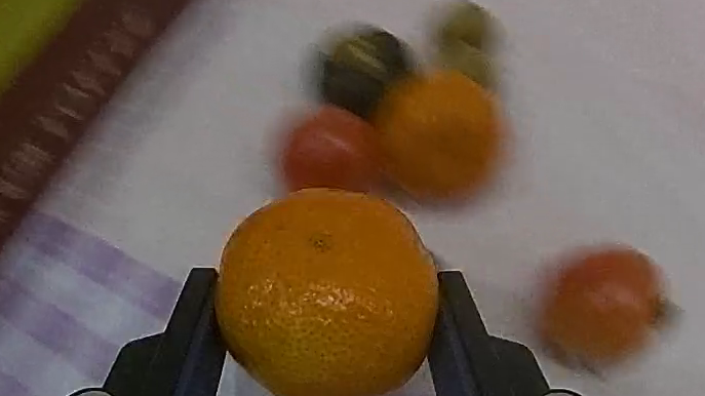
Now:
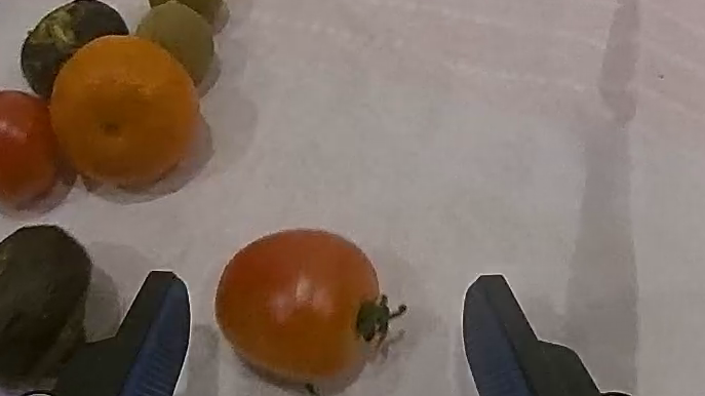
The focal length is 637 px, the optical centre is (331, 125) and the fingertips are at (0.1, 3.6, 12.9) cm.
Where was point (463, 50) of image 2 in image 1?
[679, 110]
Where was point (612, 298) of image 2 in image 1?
out of view
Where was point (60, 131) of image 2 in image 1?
[393, 152]
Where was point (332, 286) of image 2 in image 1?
[637, 288]
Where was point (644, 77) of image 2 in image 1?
out of view
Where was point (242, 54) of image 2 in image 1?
[510, 93]
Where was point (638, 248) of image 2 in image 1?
out of view
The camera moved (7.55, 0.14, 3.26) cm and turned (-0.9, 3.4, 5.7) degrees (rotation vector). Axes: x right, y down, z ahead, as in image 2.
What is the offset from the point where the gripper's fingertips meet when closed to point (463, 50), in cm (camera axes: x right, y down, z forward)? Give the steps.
Match in image 1: (679, 110)
Lens distortion: too large to triangulate
Depth by eye ≈ 18.3 cm
Right of the camera = (x - centre x) × depth / focal length = (463 - 331) × 18.3 / 637 = 3.8 cm
Down from the camera = (y - centre y) × depth / focal length = (50 - 125) × 18.3 / 637 = -2.2 cm
Offset = (right, down, depth) - fingertips = (3.8, -2.2, 18.3) - (0.1, 3.6, 12.9) = (3.7, -5.8, 5.4) cm
Would closing now pinch that exact spot? no
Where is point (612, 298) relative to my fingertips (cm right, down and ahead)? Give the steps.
Match in image 1: out of view, so can't triangulate
Depth by eye ≈ 13.6 cm
Right of the camera ≈ 6.6 cm
Down from the camera ≈ 4.1 cm
Offset = (right, down, depth) - fingertips = (6.6, 4.1, 13.6) - (0.1, 3.6, 12.9) = (6.5, 0.5, 0.7) cm
Would closing now pinch that exact spot? no
